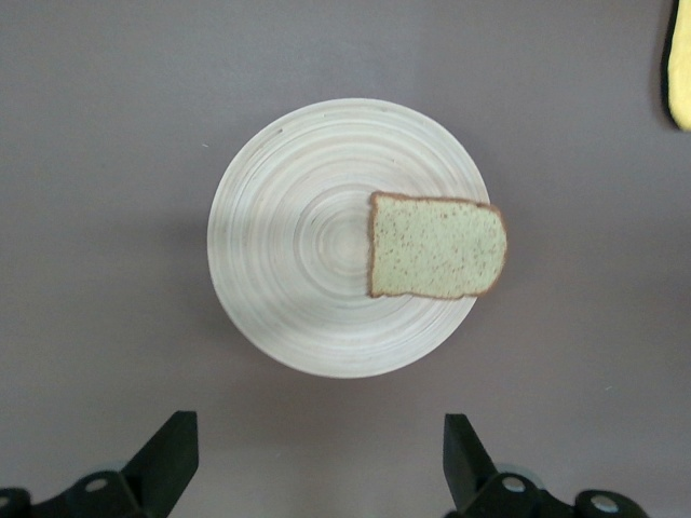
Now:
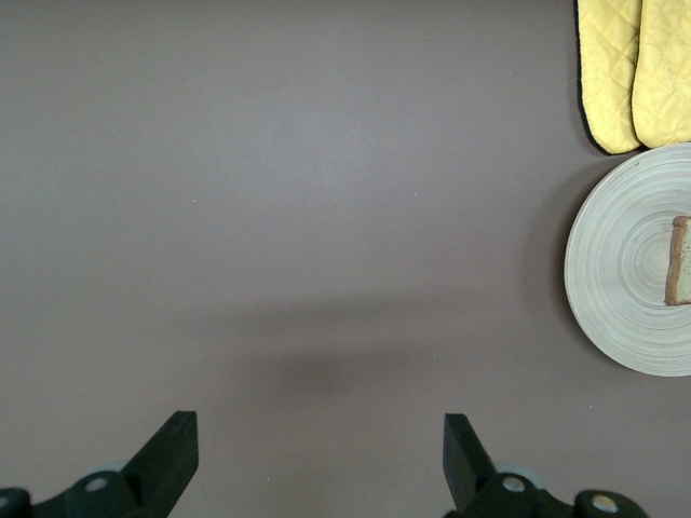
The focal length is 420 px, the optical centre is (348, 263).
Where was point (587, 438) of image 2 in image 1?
[600, 418]
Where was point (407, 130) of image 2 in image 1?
[470, 80]
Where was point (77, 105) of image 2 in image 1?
[43, 0]
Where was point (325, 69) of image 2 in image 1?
out of view
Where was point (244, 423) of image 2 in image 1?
[256, 402]
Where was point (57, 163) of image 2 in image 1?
[19, 82]
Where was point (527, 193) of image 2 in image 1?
[588, 167]
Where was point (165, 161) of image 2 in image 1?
[170, 93]
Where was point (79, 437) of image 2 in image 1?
[62, 416]
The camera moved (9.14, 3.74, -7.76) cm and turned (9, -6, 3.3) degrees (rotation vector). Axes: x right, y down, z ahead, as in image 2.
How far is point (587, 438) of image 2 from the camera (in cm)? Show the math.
Same point in image 1: (600, 418)
Lens distortion: small
Without the rotation = (600, 418) rotated by (-9, 6, -3.3) degrees = (699, 495)
Disparity in x = 699 − 587 = 112 px
Pixels from centre = 699 − 348 = 351 px
Depth = (focal length × move right − pixels from centre × move ahead) / disparity = (420 × 9.14 − 351 × (-7.76)) / 112 = (3838.8 − (-2723.76)) / 112 = 6562.56 / 112 = 58.6 cm
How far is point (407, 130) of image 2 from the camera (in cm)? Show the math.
Same point in image 1: (470, 80)
Lens distortion: small
Without the rotation = (470, 80) rotated by (-9, 6, -3.3) degrees = (502, 142)
Disparity in x = 502 − 407 = 95 px
Pixels from centre = 502 − 348 = 154 px
Depth = (focal length × move right − pixels from centre × move ahead) / disparity = (420 × 9.14 − 154 × (-7.76)) / 95 = (3838.8 − (-1195.04)) / 95 = 5033.84 / 95 = 53.0 cm
